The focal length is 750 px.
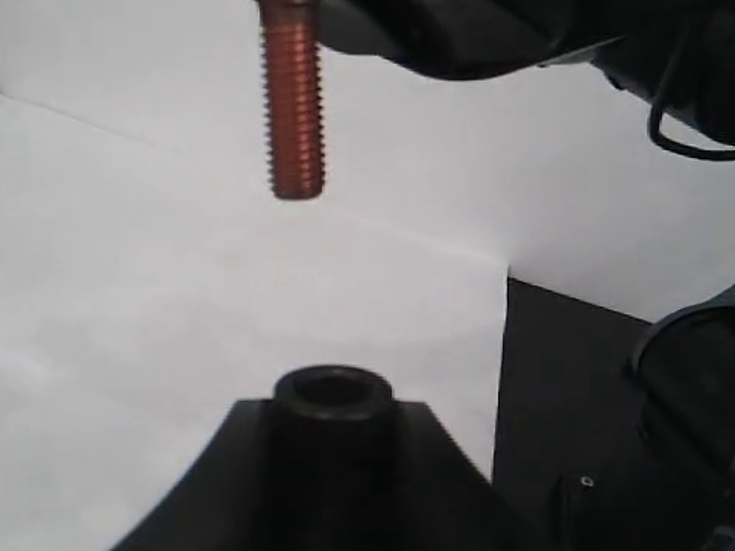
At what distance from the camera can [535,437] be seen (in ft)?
1.818

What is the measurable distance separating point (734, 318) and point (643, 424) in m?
0.074

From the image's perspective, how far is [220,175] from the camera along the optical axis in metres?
0.740

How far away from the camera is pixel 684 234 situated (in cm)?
69.4

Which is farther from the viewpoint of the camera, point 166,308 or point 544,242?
point 544,242

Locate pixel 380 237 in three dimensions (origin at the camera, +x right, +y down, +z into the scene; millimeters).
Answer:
(12, -37, 726)

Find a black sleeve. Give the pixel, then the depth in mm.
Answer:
[331, 495], 106 mm

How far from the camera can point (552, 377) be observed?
24.63 inches

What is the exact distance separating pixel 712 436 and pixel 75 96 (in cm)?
63.4

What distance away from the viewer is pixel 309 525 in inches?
4.27

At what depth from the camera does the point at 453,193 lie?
2.341 feet

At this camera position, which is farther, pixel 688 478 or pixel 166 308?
pixel 166 308

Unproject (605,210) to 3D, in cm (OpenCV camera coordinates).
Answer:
(21.5, -6.0, 69.6)

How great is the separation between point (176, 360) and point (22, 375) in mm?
100

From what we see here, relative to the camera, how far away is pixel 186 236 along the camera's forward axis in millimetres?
640

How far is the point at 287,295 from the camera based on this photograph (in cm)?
61.3

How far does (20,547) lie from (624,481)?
13.13 inches

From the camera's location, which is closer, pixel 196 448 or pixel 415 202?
pixel 196 448
